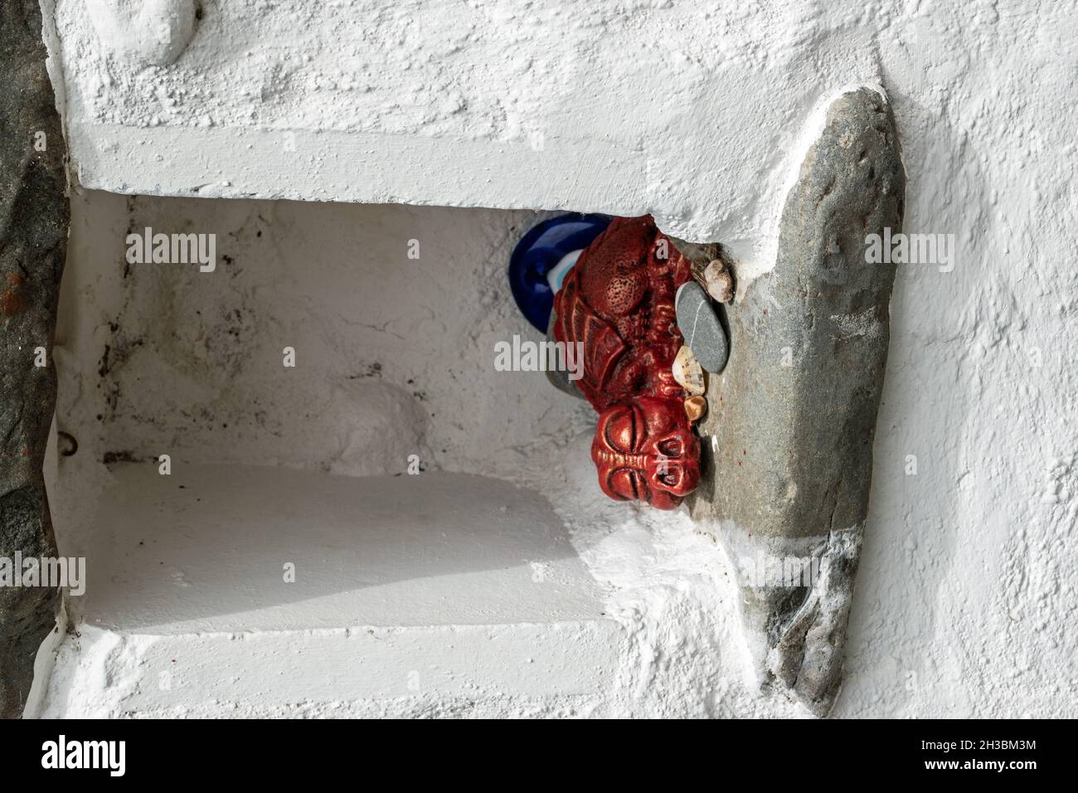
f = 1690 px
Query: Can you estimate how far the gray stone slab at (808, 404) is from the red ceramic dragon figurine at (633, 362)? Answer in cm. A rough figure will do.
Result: Approx. 12 centimetres.
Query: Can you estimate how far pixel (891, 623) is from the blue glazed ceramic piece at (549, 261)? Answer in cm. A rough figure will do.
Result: Approx. 27 centimetres.
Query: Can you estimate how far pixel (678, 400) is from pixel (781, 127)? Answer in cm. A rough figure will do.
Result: Approx. 15 centimetres.
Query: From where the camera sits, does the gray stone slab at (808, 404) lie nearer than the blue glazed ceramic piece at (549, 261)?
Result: Yep.
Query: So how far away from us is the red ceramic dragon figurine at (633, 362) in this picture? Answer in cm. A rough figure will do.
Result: Approx. 82 centimetres.
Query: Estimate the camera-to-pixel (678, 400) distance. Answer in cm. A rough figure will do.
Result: Approx. 81 centimetres.
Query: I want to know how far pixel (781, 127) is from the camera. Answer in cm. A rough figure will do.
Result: Approx. 71 centimetres.
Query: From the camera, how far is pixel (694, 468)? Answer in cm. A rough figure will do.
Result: Approx. 79 centimetres.
